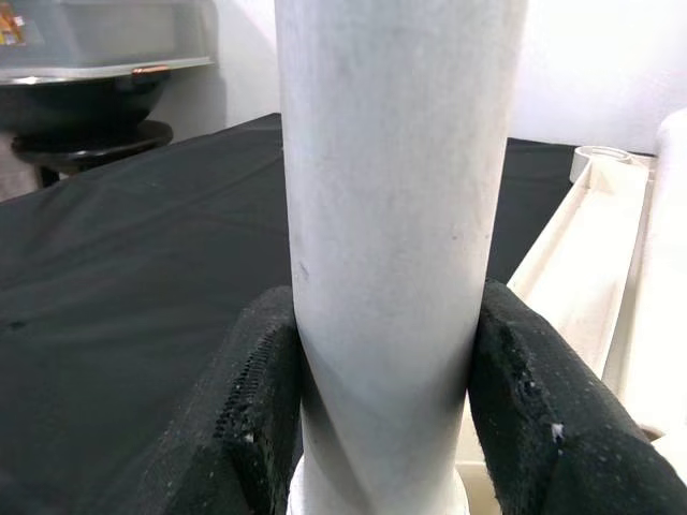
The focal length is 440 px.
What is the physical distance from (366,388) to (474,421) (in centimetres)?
2.4

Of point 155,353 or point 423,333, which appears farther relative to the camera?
point 155,353

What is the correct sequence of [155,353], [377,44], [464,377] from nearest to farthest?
[377,44]
[464,377]
[155,353]

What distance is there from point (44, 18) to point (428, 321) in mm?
743

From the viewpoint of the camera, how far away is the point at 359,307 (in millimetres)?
67

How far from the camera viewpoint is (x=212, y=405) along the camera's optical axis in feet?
0.206

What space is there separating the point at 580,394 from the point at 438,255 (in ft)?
0.090

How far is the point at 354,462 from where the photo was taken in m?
0.082

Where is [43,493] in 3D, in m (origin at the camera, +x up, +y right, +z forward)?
(-0.081, -0.104, 0.148)

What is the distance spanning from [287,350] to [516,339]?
0.124ft

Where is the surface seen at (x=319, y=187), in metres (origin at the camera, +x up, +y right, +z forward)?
(0.010, -0.004, 0.063)

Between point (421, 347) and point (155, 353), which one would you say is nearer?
point (421, 347)

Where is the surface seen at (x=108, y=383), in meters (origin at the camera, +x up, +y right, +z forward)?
(-0.057, -0.106, 0.193)

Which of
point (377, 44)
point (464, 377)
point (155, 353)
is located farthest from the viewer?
point (155, 353)

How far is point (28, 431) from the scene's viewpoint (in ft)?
0.556

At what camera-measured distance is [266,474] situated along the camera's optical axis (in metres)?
0.062

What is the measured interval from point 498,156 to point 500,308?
0.028 meters

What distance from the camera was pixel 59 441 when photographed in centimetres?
16.5

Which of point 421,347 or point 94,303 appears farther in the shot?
point 94,303

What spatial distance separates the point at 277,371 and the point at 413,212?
3.3 cm

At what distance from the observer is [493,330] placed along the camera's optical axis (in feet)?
0.246

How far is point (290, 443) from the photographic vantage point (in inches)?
2.89

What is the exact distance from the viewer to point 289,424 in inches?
2.88
